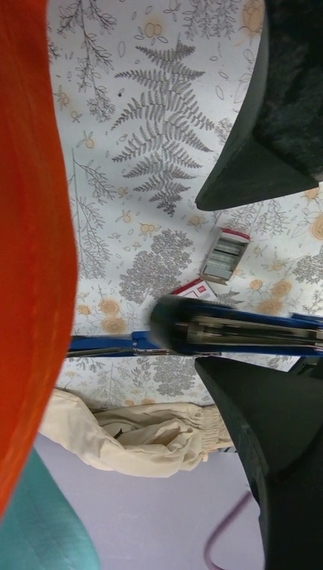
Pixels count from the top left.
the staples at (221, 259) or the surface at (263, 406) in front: The surface at (263, 406).
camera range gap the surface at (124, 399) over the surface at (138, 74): 34 cm.
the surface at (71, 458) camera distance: 67 cm.
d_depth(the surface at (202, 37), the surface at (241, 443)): 15 cm.
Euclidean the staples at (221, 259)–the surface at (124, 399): 38 cm.
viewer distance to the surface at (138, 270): 39 cm.
